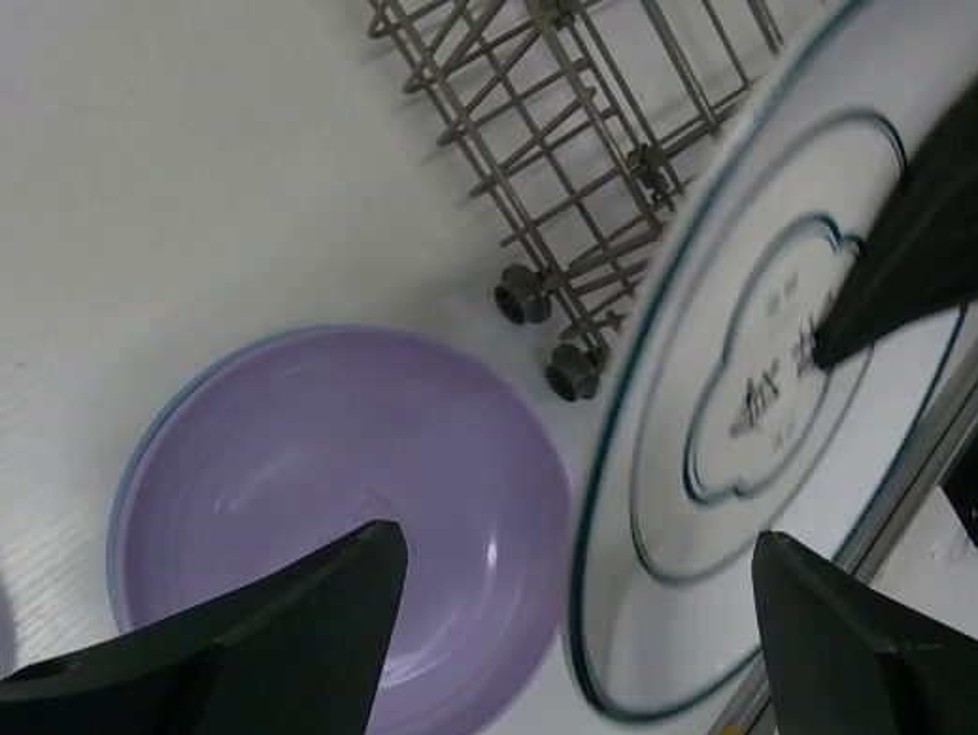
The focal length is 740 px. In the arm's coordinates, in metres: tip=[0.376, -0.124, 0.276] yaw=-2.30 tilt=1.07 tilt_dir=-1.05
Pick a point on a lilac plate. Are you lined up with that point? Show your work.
Lilac plate: pixel (327, 429)
Spot straight below the gripper: (572, 543)
Gap right in the image ≈ -0.011 m
Gap up in the image ≈ 0.049 m
Image right, in the arm's axes = (cos(yaw), sin(yaw)) = (cos(-2.30), sin(-2.30)) = (-0.666, -0.746)
Image up, in the arm's axes = (-sin(yaw), cos(yaw)) = (0.746, -0.666)
Move = gap right × image right + gap up × image up = -0.011 × (-0.666, -0.746) + 0.049 × (0.746, -0.666) = (0.044, -0.024) m
New position = tip + move = (0.376, -0.124) + (0.044, -0.024) = (0.420, -0.148) m
Distance to move = √(0.044² + (-0.024)²) = 0.050 m
Lined up (within 0.02 m)? 0.050 ≥ 0.02, so no
